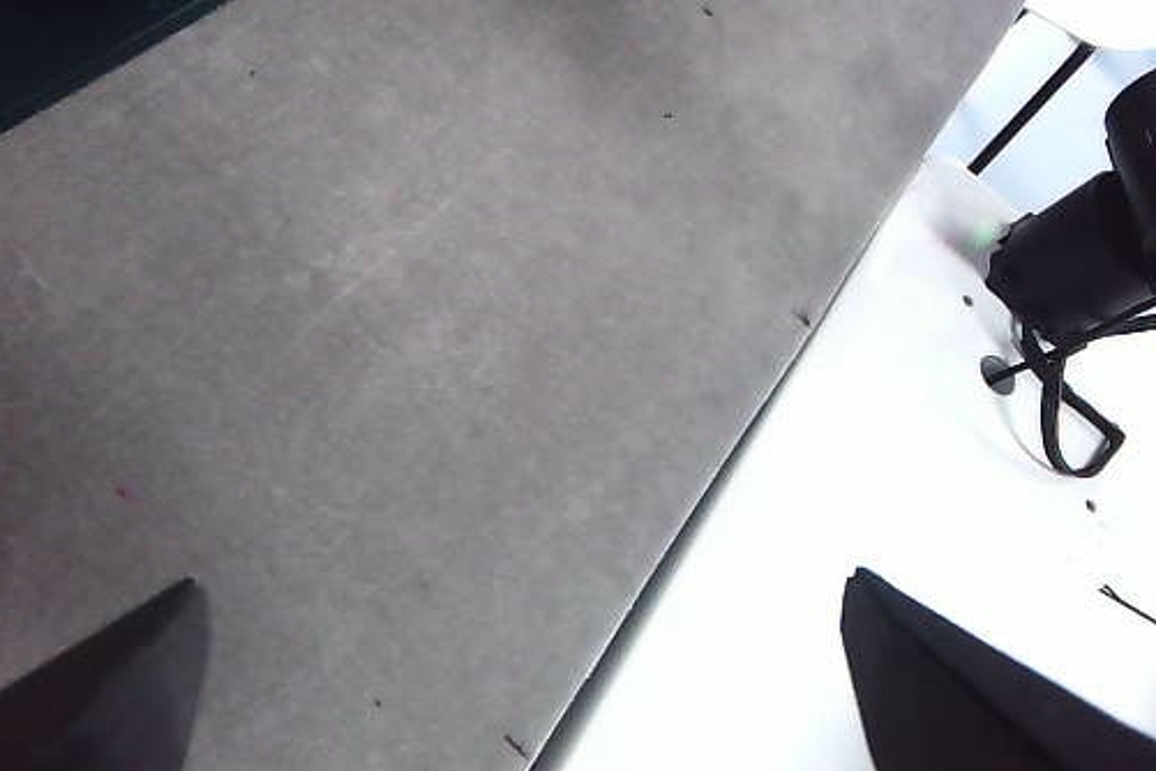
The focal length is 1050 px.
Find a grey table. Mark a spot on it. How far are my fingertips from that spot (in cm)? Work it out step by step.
Where the fingertips would meet: at (538, 603), depth ≈ 12.3 cm
Grey table: at (469, 308), depth ≈ 38.0 cm
Ahead = object depth - fingertip depth = 38.0 - 12.3 = 25.7 cm
Right of the fingertips ≈ -2.3 cm
Down from the fingertips ≈ -4.6 cm
Total distance = sqrt(ahead^2 + right^2 + down^2) = sqrt(25.7^2 + (-2.3)^2 + (-4.6)^2) = 26.2 cm
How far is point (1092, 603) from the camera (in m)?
0.449
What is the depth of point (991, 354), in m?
0.486
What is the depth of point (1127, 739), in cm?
8.4
